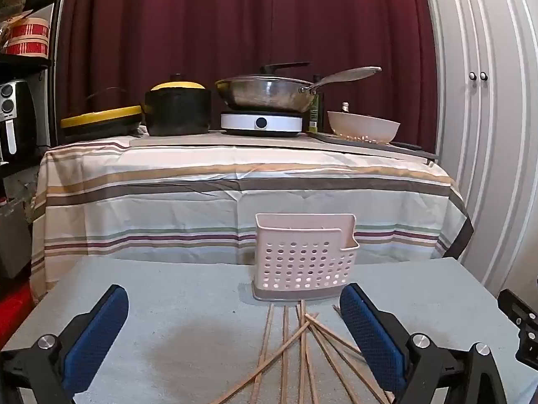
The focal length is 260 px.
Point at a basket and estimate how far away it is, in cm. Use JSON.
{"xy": [304, 253], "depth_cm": 40.6}
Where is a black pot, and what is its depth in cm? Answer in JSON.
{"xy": [177, 108], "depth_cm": 69.3}
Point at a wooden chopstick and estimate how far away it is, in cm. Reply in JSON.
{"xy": [265, 366], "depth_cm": 30.4}
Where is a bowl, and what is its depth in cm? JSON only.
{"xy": [353, 127], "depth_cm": 62.5}
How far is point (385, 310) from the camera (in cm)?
39.4
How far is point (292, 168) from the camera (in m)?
0.578
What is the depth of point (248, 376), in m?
0.289
